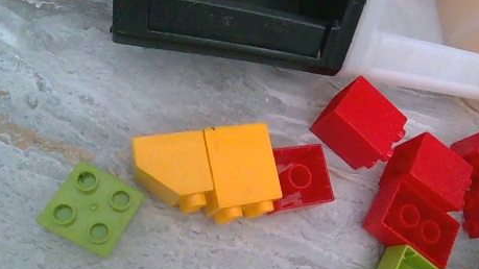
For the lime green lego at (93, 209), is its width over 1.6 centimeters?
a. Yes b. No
a
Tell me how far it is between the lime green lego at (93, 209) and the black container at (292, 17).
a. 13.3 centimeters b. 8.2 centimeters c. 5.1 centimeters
a
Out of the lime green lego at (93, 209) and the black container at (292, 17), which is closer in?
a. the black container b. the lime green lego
b
